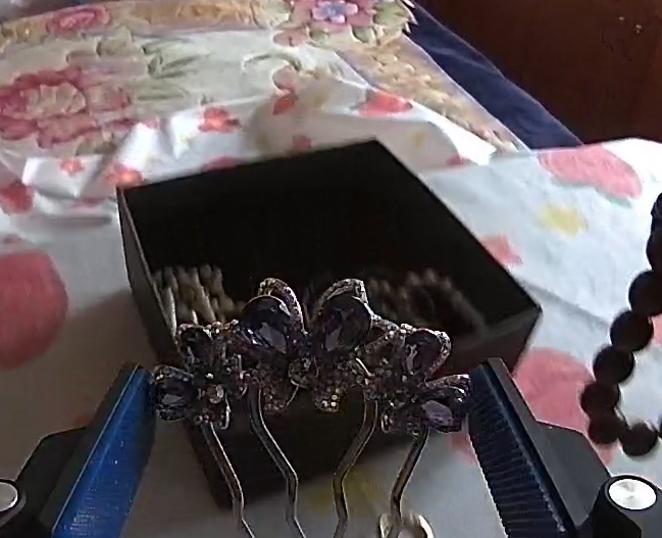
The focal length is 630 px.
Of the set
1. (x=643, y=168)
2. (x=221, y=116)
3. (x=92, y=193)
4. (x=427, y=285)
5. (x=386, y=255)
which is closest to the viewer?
(x=427, y=285)

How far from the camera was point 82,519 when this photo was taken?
77 mm

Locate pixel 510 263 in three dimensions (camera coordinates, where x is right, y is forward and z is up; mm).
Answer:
(96, 328, 2)

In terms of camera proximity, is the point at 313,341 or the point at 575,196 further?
the point at 575,196

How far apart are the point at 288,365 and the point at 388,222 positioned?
188 mm

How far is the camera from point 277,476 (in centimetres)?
21.0

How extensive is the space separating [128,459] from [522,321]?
0.519 feet

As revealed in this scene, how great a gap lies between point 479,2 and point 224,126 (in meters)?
1.238

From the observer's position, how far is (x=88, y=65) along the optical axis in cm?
106.3

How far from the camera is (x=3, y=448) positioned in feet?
0.709

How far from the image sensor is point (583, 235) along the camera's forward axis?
354 millimetres

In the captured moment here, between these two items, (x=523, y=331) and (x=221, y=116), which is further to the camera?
(x=221, y=116)

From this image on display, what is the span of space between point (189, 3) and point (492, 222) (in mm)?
1127

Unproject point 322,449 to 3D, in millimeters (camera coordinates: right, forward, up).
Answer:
(-3, 210, -62)

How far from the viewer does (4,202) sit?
2.315 ft

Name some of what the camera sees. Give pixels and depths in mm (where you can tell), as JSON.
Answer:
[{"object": "open black box", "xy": [138, 235]}, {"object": "purple jewelled hair comb", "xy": [316, 337], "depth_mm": 116}, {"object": "bed", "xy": [112, 71], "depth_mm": 1053}]

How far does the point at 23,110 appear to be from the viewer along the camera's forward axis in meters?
0.930

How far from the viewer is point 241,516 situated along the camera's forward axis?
0.208 meters
